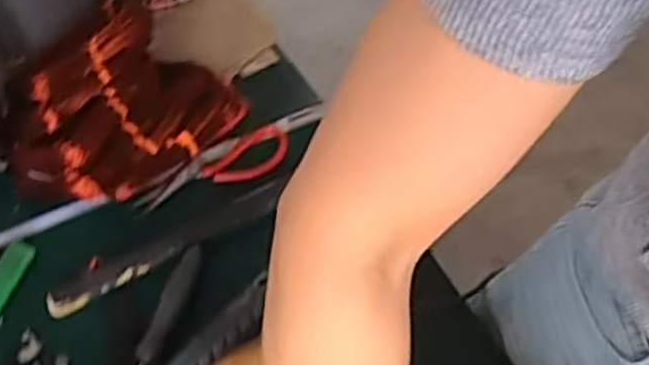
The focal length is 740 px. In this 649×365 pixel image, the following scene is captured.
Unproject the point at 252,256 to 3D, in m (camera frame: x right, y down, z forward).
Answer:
(-0.065, 0.063, 0.639)

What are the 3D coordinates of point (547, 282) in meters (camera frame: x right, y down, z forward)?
(0.139, 0.062, 0.511)

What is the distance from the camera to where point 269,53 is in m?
0.772

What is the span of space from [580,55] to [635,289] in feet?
0.599

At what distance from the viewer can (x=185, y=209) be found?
26.03 inches

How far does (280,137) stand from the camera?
706 millimetres

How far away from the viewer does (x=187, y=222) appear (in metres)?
0.651

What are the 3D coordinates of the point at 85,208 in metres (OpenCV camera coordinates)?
(-0.219, 0.024, 0.652)

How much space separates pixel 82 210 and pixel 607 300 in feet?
1.406

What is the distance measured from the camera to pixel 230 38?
0.826 m

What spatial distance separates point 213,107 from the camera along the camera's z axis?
712mm

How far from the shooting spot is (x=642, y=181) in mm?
418

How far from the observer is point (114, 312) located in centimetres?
60.7

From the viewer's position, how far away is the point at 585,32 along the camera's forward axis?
24.3 cm
